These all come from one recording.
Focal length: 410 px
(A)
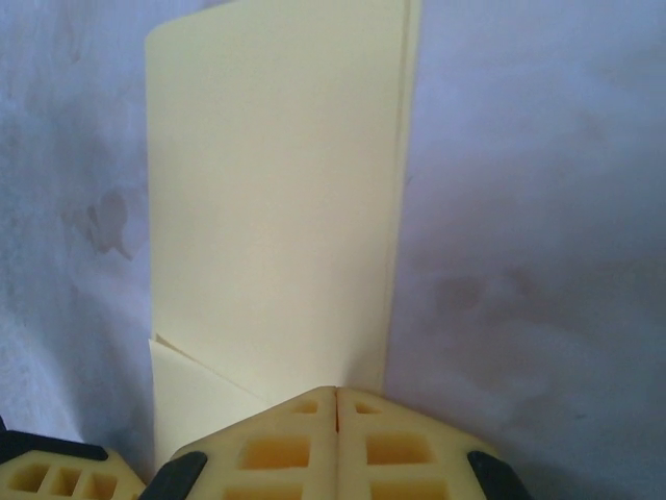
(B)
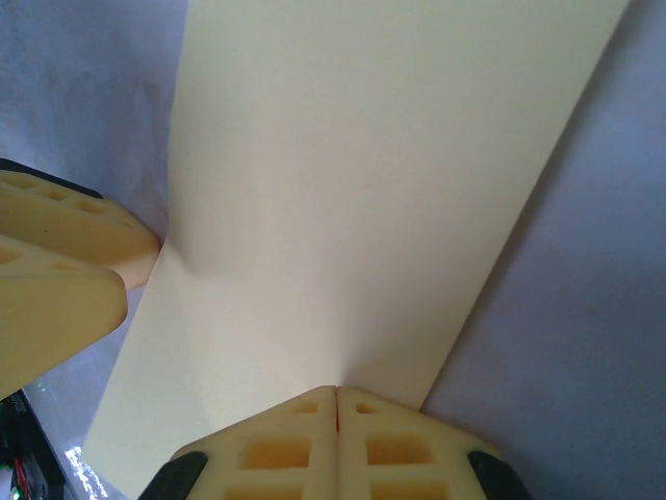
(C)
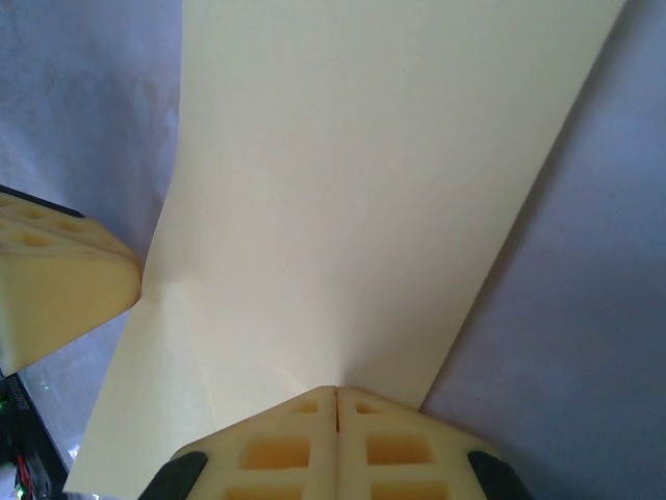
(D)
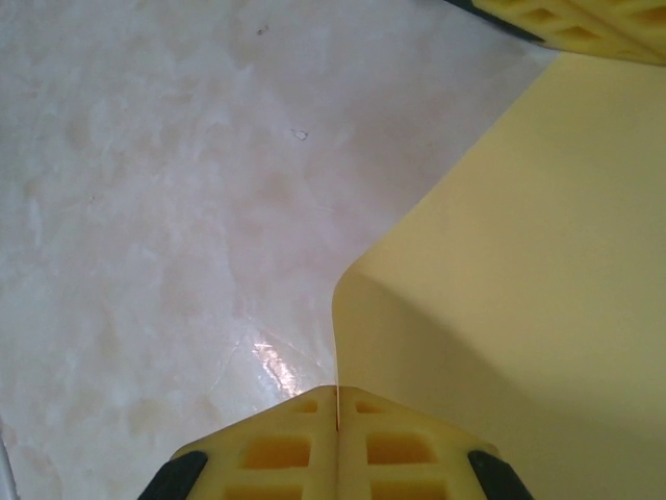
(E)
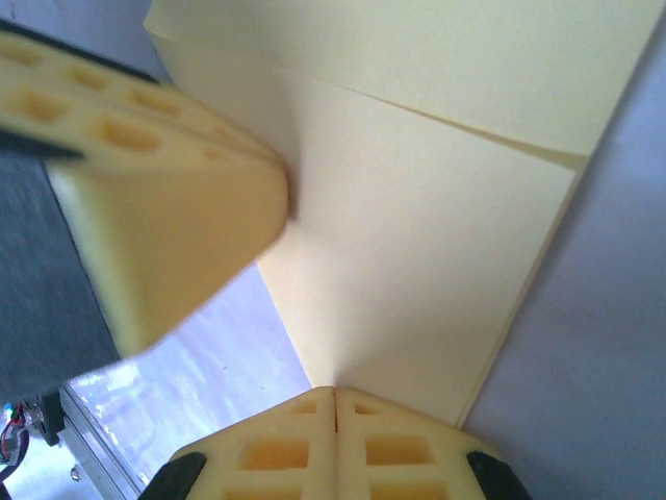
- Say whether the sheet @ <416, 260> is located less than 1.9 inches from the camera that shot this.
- No.
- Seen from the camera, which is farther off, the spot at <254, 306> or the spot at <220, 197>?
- The spot at <254, 306>.
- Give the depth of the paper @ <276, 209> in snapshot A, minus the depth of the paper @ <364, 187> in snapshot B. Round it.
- 1 inch.
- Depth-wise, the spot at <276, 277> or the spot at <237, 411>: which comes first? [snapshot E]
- The spot at <276, 277>.
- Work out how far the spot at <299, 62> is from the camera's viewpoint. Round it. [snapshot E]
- Approx. 3 inches.
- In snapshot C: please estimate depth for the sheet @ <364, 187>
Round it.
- Approx. 3 inches.
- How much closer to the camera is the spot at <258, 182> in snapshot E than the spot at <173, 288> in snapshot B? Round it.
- 3 inches.
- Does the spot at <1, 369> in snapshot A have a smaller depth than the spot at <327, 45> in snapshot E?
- No.
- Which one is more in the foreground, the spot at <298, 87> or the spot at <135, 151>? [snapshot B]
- The spot at <298, 87>.
